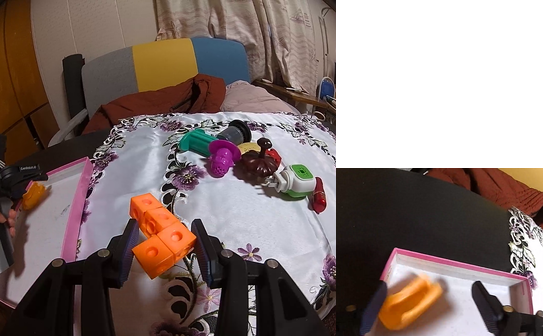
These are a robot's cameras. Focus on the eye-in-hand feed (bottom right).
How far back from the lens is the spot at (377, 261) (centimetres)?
It's roughly 15.1 cm from the lens.

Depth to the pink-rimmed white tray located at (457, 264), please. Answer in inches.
It's about 5.8 in away.

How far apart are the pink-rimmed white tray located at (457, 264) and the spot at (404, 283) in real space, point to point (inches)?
The distance is about 2.6 in.

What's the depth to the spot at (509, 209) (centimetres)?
The camera is 31.9 cm from the spot at (509, 209).

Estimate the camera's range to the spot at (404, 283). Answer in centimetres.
Its depth is about 14.5 cm.

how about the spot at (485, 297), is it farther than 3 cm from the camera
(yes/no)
yes

